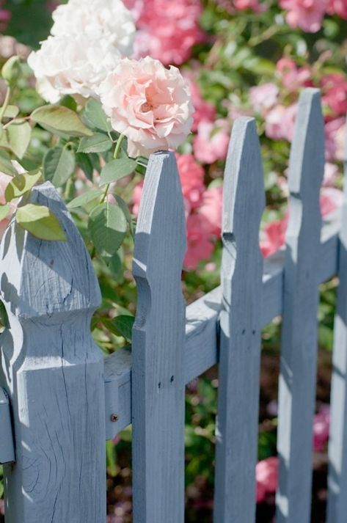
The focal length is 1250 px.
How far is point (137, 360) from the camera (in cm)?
141.7
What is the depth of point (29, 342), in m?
1.301
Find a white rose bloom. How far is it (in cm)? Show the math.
Position in the image: (72, 66)
Opposite edges: (34, 75), (119, 53)
Span in pixels = √((119 − 34)² + (75 − 53)²) = 88 px
Actual span ≈ 10.8 cm
Depth = focal length × actual span ÷ span in pixels = 1250 × 10.8 ÷ 88 = 153.4 cm
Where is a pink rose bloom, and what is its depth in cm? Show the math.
Position in the image: (147, 105)
Opposite edges: (119, 62), (177, 147)
Span in pixels = √((177 − 119)² + (147 − 62)²) = 103 px
Actual span ≈ 11.7 cm
Depth = focal length × actual span ÷ span in pixels = 1250 × 11.7 ÷ 103 = 142.0 cm
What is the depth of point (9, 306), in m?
1.298
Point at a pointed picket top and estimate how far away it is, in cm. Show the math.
Position in the image: (306, 158)
Opposite edges: (297, 235), (312, 88)
Span in pixels = √((312 − 297)² + (235 − 88)²) = 148 px
Actual span ≈ 21.0 cm
Depth = focal length × actual span ÷ span in pixels = 1250 × 21.0 ÷ 148 = 177.4 cm
